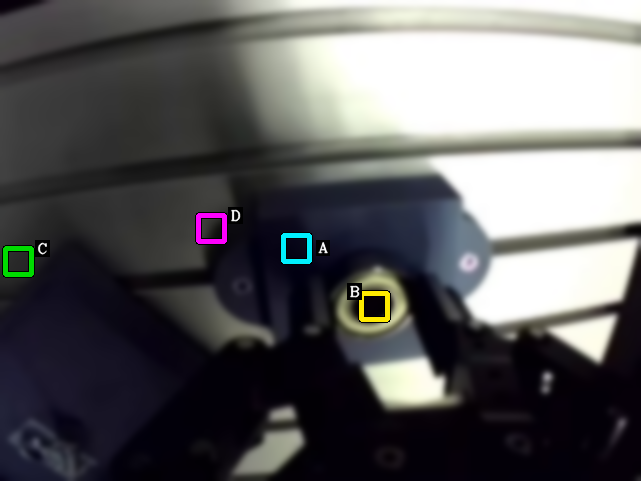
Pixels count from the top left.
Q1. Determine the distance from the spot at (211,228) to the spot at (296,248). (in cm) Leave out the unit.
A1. 4.0

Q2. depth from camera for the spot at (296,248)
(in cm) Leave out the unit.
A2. 17.7

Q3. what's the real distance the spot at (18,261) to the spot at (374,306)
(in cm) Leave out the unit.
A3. 15.7

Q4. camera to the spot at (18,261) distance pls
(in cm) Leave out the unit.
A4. 19.2

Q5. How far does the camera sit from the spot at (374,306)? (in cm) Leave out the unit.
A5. 18.4

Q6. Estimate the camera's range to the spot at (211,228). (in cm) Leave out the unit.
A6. 19.5

